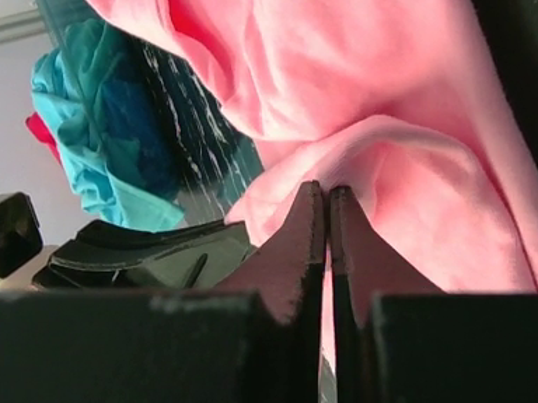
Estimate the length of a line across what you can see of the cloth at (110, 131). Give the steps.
Real size: about 10.9 cm
Edges: (59, 152), (150, 116)
Apparent size = sqrt((150 - 59)^2 + (152 - 116)^2) = 98 px
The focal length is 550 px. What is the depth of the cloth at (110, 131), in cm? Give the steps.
Distance from the camera = focal length * real size / apparent size = 550 * 10.9 / 98 = 61.2 cm
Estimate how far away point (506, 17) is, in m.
0.139
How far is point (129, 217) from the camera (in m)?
0.624
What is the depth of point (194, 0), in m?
0.246
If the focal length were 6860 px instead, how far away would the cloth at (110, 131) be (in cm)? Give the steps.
Distance from the camera = focal length * real size / apparent size = 6860 * 10.9 / 98 = 763.0 cm
